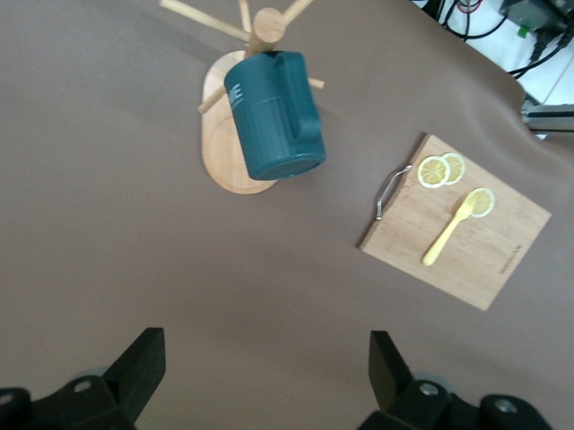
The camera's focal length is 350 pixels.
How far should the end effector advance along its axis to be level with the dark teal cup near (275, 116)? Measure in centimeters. 14.0 centimeters.
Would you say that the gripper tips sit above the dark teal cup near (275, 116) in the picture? No.
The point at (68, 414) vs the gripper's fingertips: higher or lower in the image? Lower.
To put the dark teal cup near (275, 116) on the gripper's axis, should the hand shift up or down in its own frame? Up.
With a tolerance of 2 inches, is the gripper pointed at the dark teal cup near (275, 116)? No.
